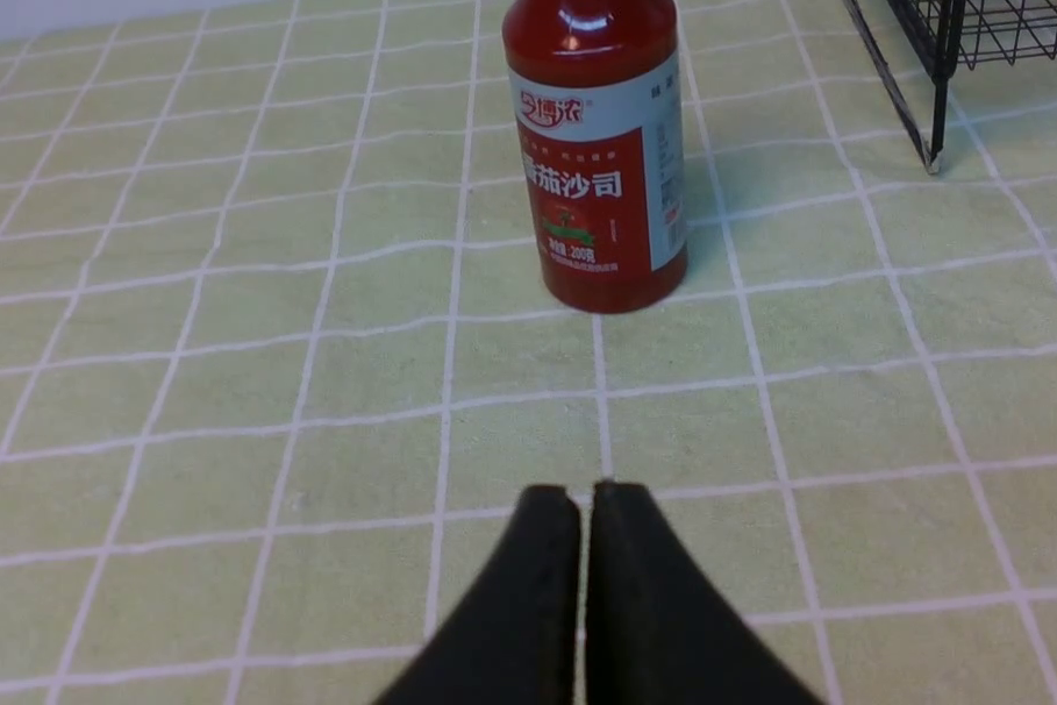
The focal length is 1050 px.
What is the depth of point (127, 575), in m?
0.293
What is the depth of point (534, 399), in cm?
32.4
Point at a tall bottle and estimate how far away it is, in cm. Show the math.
Position in the image: (588, 22)
Opposite edges: (513, 93), (680, 83)
Span in the image = √((680 - 513)² + (93 - 83)²) = 167 px
Actual span ≈ 4.9 cm
Depth = focal length × actual span / span in the image = 1050 × 4.9 / 167 = 30.8 cm
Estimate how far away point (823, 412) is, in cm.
30.5
